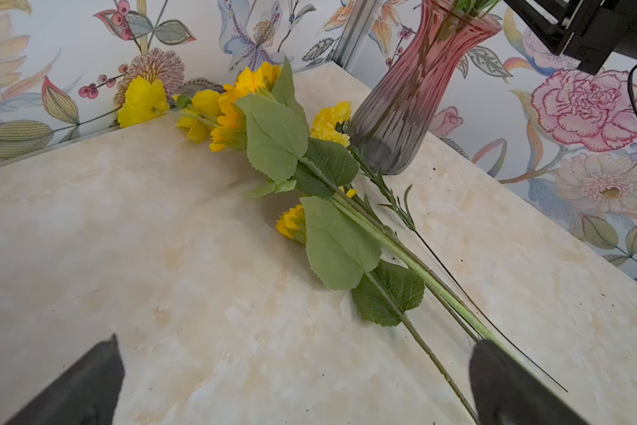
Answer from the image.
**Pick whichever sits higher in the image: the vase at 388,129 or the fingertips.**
the vase at 388,129

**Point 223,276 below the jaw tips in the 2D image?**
no

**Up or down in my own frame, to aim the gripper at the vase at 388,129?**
down

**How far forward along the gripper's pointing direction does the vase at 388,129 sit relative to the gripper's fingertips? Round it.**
37 cm

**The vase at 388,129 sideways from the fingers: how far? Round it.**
12 cm to the right

